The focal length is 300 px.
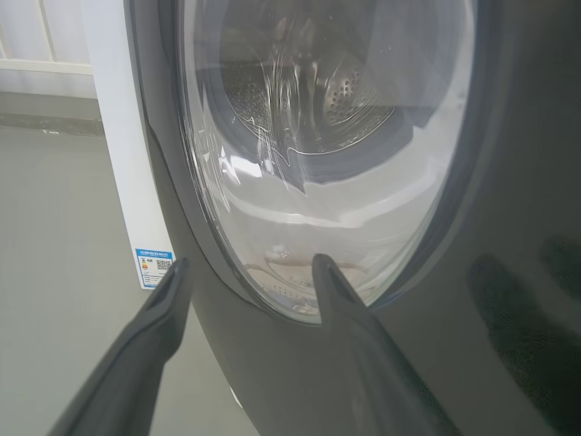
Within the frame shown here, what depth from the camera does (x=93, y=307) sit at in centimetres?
55.1

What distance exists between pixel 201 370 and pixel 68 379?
0.709ft

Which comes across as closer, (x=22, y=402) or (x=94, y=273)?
(x=22, y=402)

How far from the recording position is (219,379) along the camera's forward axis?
49.6cm

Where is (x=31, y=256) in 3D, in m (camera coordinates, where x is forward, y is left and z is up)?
(0.612, 0.592, -0.089)

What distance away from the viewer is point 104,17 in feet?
1.016

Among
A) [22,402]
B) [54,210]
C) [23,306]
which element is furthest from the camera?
[54,210]

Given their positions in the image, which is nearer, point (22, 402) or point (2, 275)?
point (22, 402)

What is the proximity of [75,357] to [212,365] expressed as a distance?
0.775 ft

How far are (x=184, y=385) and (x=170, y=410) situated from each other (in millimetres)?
40

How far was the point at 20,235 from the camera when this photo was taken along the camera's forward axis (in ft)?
2.143

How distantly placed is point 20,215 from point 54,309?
360 mm

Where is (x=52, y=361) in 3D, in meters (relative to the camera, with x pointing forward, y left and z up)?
(0.461, 0.405, -0.246)

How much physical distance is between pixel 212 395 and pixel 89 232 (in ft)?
1.669

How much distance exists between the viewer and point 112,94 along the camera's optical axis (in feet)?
1.161

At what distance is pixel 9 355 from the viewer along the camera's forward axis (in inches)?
17.71

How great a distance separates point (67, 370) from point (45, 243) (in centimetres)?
35.1

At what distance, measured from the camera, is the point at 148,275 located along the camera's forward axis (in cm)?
55.8

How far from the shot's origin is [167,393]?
0.462 metres

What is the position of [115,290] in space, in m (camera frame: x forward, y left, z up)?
(0.588, 0.365, -0.153)

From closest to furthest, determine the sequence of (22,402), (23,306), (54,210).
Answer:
1. (22,402)
2. (23,306)
3. (54,210)

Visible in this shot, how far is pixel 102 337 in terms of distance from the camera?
1.666ft

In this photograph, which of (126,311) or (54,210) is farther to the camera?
(54,210)
